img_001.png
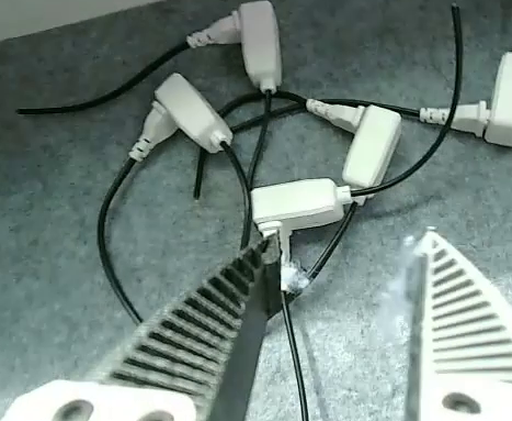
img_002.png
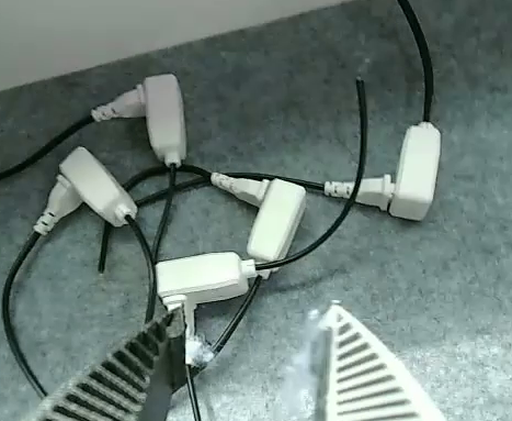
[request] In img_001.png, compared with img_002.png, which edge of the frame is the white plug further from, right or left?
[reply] Left.
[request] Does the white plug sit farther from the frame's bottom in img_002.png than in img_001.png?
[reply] No.
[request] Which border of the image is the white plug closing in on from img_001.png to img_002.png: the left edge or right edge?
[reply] Left edge.
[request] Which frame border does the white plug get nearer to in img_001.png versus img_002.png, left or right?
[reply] Right.
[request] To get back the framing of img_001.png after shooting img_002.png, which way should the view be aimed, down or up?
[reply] Down.
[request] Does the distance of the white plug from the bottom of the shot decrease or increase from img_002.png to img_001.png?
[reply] Increase.
